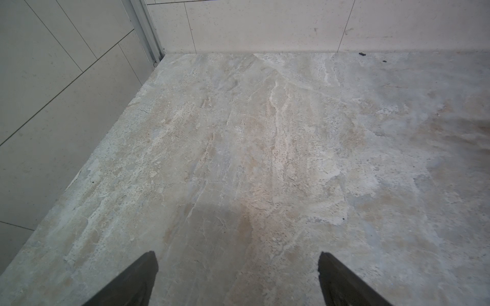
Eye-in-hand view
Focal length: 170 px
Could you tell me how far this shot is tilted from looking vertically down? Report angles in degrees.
About 36°
